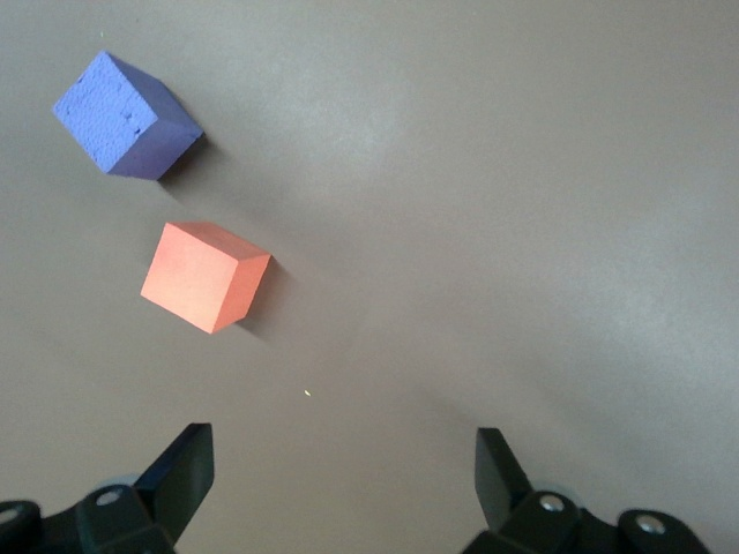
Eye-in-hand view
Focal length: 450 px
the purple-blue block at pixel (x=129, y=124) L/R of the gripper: Left.
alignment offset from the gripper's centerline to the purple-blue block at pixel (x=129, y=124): Left by 6.2 in, then up by 6.2 in.
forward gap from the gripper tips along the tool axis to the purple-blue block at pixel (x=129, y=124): 6.2 in.
